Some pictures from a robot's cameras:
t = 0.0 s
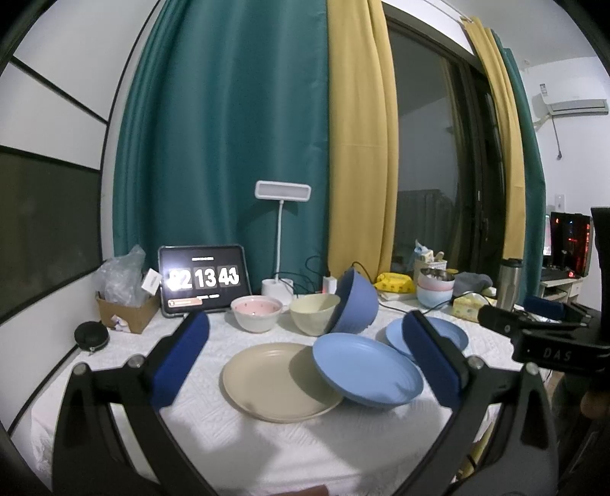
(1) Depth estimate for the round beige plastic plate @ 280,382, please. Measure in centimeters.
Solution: 32.8 cm
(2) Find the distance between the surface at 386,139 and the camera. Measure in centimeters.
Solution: 66.1 cm
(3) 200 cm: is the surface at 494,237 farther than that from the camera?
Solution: nope
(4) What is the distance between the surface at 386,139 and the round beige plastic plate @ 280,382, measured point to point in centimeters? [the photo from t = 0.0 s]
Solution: 71.9 cm
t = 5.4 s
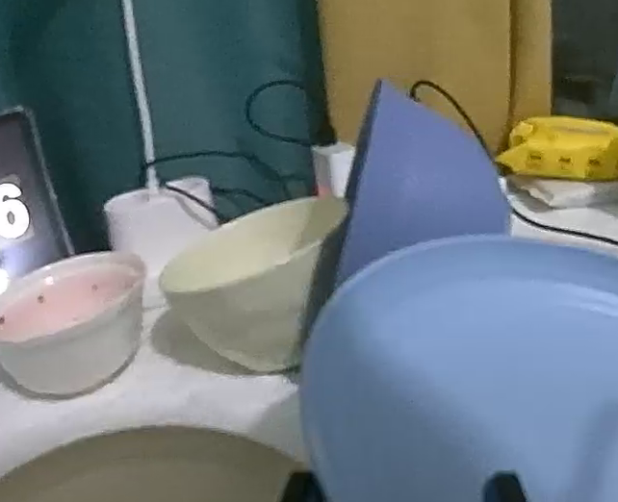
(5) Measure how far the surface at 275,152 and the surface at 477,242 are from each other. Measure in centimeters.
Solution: 37.3 cm
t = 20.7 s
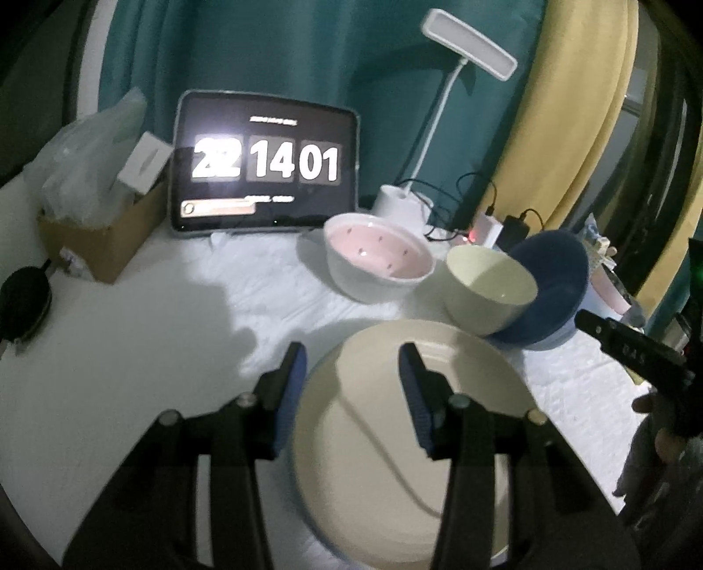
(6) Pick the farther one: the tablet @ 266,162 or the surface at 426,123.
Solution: the surface at 426,123
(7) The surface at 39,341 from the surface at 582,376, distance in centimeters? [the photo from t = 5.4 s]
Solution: 27.1 cm
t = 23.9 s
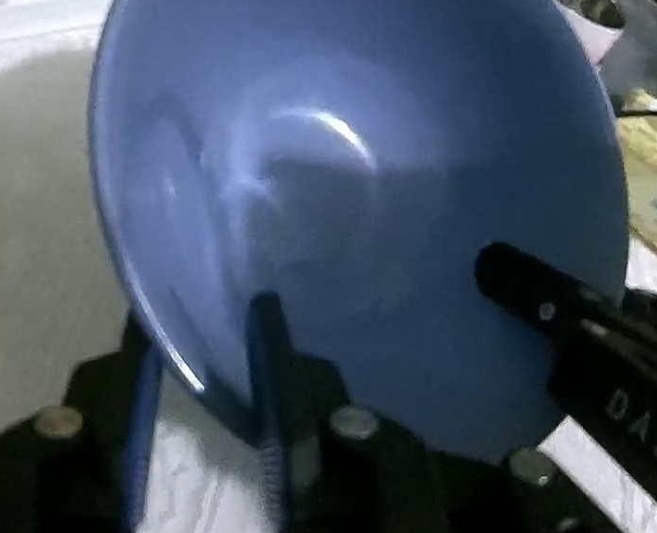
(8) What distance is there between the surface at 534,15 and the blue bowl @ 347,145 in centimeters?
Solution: 8.3 cm
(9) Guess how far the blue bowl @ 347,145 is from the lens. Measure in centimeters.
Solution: 21.1 cm
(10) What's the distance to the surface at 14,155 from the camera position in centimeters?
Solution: 23.0 cm
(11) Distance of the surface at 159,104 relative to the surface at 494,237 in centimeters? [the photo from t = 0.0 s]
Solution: 165.8 cm
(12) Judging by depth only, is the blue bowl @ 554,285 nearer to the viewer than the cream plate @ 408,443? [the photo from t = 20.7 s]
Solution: nope
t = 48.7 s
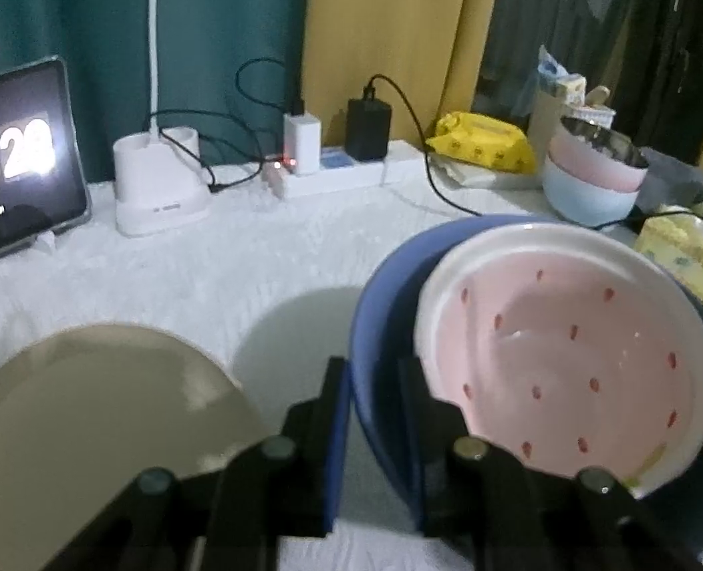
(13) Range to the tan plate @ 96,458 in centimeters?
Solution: 17.7 cm
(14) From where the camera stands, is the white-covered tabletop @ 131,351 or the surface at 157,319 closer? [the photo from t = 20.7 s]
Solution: the white-covered tabletop @ 131,351
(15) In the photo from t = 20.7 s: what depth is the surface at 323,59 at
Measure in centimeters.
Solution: 29.0 cm
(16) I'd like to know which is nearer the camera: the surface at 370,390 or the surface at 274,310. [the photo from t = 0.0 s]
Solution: the surface at 370,390
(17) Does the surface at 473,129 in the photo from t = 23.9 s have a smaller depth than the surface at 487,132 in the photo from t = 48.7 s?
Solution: yep
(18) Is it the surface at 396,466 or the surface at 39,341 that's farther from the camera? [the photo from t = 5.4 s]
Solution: the surface at 39,341
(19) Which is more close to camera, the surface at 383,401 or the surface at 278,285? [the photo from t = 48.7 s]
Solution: the surface at 383,401
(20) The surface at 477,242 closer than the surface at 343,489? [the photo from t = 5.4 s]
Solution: nope
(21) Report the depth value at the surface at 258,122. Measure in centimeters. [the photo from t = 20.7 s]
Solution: 27.4 cm
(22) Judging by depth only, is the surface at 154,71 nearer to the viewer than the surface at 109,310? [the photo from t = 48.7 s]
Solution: nope
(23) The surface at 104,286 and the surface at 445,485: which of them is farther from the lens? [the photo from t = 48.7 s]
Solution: the surface at 104,286
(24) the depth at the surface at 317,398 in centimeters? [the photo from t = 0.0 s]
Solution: 29.4 cm
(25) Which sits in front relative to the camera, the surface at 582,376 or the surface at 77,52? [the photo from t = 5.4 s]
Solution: the surface at 582,376
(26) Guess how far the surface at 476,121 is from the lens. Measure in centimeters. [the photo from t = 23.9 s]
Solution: 20.6 cm
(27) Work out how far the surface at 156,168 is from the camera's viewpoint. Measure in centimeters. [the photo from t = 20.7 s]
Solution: 18.4 cm
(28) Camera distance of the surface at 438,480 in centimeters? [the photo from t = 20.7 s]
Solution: 14.8 cm
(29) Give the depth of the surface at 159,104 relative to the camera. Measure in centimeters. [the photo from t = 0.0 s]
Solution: 50.7 cm
